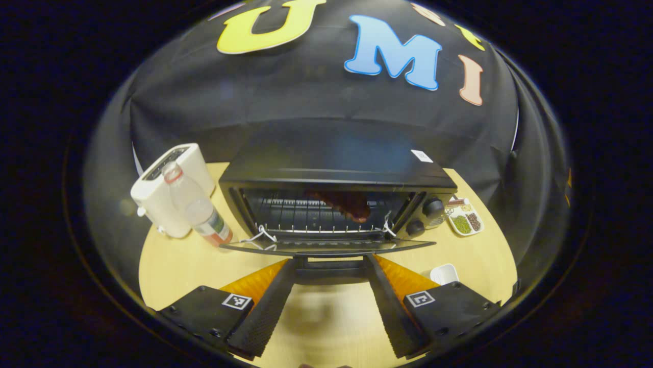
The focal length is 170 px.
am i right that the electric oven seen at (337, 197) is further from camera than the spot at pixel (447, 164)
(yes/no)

no

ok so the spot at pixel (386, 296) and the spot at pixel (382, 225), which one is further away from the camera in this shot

the spot at pixel (382, 225)

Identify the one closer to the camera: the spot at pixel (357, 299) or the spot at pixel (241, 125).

the spot at pixel (357, 299)

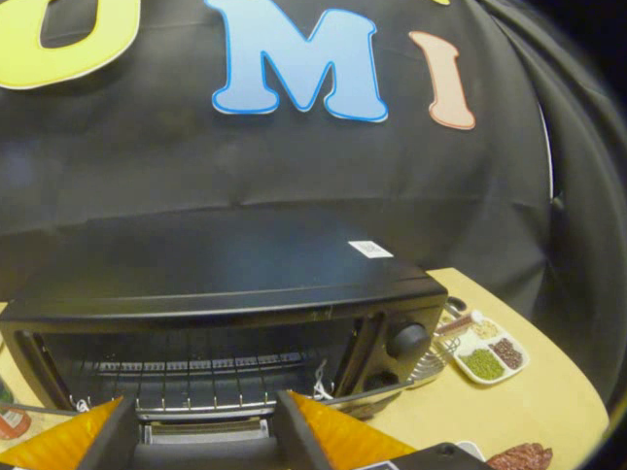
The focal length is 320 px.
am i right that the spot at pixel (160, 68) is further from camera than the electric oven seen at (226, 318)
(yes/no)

yes

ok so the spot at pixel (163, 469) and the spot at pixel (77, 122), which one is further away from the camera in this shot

the spot at pixel (77, 122)

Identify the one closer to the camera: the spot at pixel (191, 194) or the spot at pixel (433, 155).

the spot at pixel (191, 194)

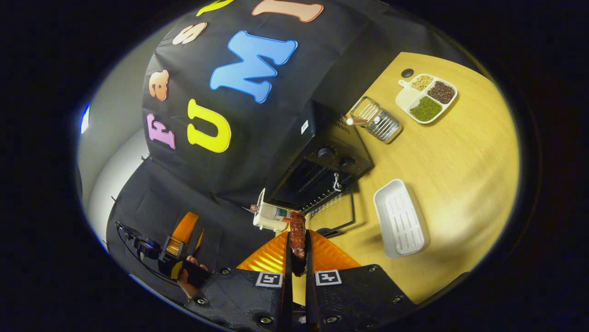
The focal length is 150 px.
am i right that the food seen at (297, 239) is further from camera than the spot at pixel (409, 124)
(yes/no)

no

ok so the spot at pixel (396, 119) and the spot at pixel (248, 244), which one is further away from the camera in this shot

the spot at pixel (248, 244)

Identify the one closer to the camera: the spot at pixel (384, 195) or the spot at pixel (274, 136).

the spot at pixel (384, 195)

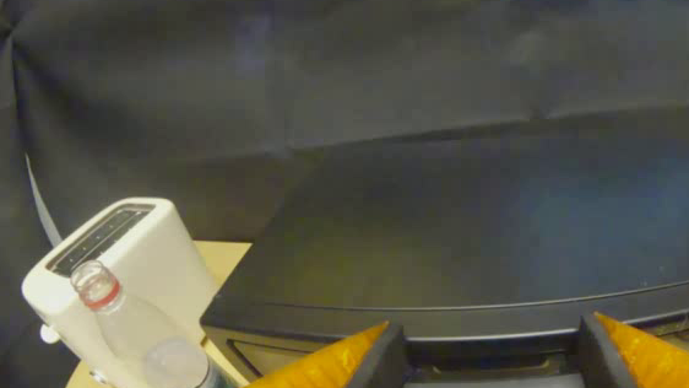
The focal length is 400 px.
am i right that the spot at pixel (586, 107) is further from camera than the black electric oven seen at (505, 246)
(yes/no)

yes

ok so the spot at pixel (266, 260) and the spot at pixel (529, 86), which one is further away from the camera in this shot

the spot at pixel (529, 86)

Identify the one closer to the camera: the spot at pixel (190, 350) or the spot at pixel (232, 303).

the spot at pixel (232, 303)

